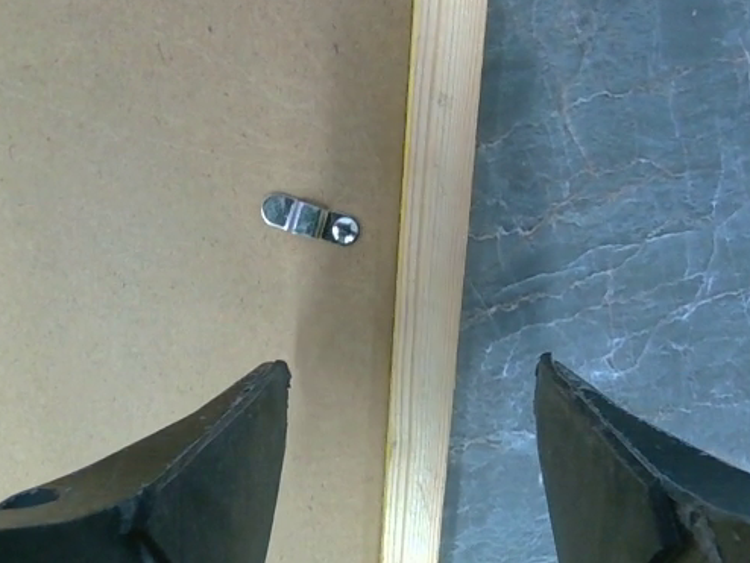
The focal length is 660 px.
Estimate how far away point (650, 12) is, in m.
0.157
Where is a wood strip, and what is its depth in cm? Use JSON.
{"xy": [454, 90], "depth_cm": 14.9}
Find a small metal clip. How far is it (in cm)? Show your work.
Location: (293, 214)
Opposite edges: (262, 204), (357, 236)
Size in pixels = √((357 − 262)² + (236 − 204)²) = 100 px
Actual size ≈ 2.4 cm
Distance from the camera = focal length × actual size / size in pixels = 660 × 2.4 / 100 = 15.8 cm
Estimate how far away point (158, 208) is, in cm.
15.8
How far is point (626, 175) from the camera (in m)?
0.169
